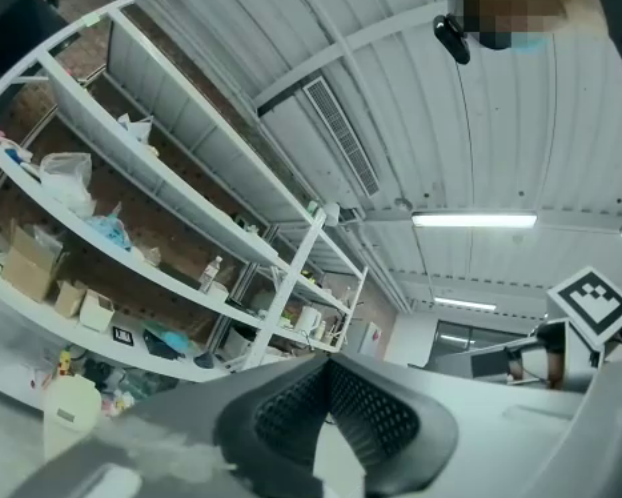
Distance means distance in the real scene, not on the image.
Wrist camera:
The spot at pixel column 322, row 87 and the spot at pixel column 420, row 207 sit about 5.7 feet from each other.
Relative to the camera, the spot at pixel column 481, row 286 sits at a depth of 9.5 feet.
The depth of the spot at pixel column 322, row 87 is 4.3 feet.
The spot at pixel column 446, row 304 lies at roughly 14.9 feet from the camera.
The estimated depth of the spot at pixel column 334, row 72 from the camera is 4.4 feet.
